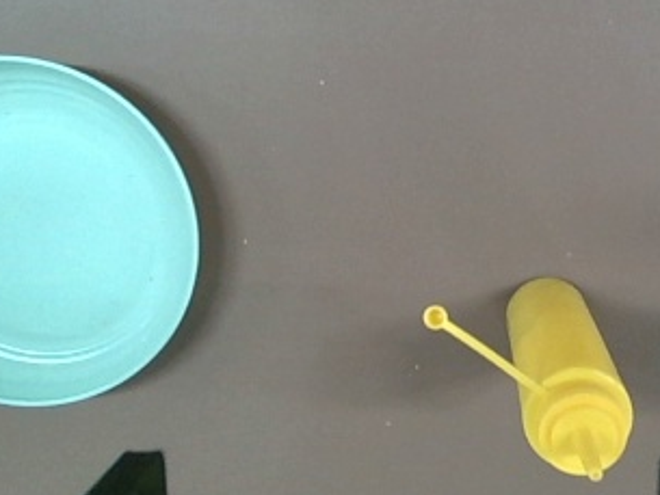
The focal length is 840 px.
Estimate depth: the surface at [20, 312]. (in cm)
52.7 centimetres
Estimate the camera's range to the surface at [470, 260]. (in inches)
19.1 inches
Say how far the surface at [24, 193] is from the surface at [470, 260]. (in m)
0.257 metres
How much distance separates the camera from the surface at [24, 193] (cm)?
50.9 centimetres
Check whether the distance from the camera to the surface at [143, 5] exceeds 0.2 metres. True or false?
true
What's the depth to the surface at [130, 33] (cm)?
48.1 centimetres
